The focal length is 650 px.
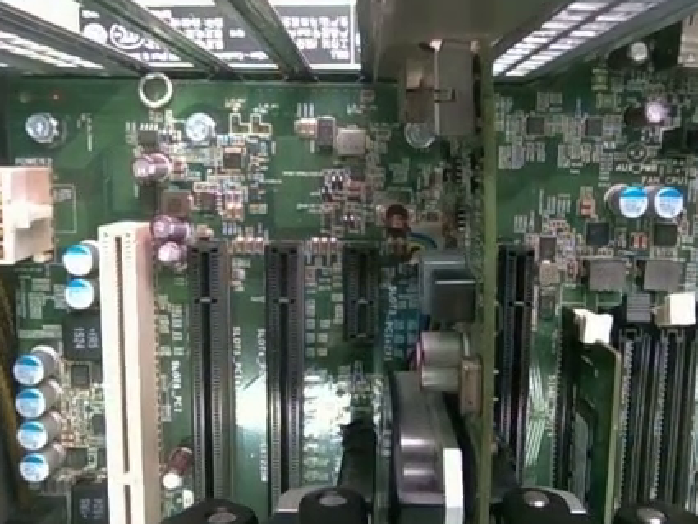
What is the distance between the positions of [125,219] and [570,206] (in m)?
0.12

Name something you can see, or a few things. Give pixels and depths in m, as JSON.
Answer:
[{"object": "motherboard", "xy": [301, 202], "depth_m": 0.174}]

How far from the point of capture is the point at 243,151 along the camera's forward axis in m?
0.17

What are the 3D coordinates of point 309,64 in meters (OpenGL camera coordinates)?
(-0.009, 0.047, -0.154)

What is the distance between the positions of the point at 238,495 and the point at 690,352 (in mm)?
131

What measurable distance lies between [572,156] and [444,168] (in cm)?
3.5

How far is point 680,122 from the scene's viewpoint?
0.17 metres

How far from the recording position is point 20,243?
0.526 feet

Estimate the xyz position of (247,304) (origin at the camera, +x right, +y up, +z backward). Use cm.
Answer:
(-2.7, -1.2, -17.8)

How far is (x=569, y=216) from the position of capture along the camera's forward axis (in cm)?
17.3

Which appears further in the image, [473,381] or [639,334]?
[639,334]

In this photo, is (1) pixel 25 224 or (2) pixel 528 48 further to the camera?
(1) pixel 25 224

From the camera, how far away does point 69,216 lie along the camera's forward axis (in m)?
0.18

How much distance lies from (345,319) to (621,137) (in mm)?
89

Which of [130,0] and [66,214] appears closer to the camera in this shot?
[130,0]

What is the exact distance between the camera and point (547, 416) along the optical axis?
0.18 meters

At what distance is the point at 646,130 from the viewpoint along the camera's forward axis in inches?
6.64

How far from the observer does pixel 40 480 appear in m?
0.18
